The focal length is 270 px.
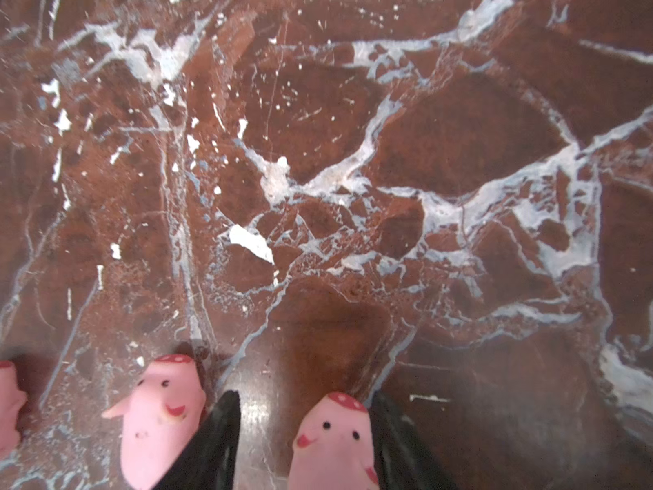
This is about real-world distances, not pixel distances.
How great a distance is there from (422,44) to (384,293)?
0.400ft

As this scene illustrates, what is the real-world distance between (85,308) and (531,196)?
0.228m

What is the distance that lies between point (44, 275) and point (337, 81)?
186 millimetres

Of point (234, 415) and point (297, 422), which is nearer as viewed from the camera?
point (234, 415)

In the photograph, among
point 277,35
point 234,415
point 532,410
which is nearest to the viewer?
point 234,415

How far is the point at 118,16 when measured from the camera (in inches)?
6.15

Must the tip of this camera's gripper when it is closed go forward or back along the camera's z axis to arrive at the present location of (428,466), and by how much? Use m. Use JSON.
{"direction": "back", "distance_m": 0.029}

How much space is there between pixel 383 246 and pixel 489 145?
0.069m

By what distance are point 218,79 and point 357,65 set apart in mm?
76

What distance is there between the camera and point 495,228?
0.445 feet

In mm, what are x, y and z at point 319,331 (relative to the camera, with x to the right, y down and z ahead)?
(-4, 39, 131)

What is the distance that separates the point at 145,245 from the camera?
13.8 centimetres

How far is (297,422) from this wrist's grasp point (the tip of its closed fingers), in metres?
0.041

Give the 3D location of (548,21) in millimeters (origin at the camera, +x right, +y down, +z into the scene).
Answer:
(109, -103, 148)

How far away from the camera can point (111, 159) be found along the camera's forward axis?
0.145m

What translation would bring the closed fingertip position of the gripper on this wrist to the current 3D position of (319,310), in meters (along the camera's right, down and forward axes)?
(0.006, -0.021, 0.039)

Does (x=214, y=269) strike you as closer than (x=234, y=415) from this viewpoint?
No

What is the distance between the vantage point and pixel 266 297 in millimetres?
133

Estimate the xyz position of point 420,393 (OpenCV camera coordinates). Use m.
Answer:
(0.041, 0.062, 0.127)

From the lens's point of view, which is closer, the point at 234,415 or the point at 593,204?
the point at 234,415

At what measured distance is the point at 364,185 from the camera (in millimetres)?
140

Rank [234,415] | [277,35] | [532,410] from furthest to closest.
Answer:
1. [277,35]
2. [532,410]
3. [234,415]

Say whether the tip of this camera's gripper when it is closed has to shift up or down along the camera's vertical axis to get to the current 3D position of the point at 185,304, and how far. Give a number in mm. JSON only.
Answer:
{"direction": "up", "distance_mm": 23}

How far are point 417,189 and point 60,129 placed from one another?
20.3 cm

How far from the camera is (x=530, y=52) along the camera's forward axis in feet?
0.480

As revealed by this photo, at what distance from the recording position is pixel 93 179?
0.144m

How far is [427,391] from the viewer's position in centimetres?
12.7
